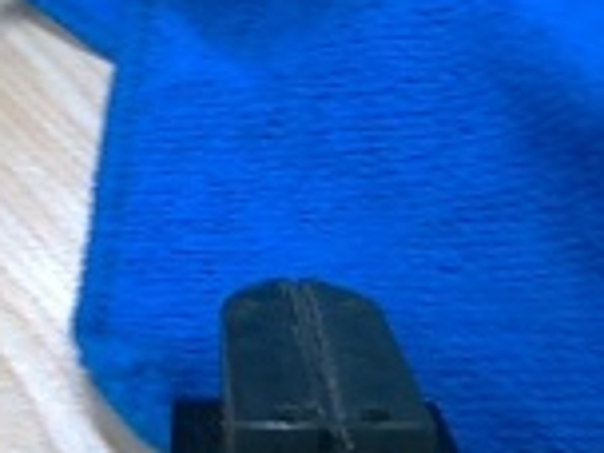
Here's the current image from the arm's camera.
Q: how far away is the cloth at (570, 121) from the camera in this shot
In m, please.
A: 0.135 meters
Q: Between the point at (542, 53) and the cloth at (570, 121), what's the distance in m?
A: 0.013 meters
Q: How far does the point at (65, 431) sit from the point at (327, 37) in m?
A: 0.079 meters
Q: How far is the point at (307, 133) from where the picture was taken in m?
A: 0.144 meters
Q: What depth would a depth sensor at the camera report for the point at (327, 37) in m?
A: 0.152 meters
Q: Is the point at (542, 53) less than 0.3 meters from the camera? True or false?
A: true
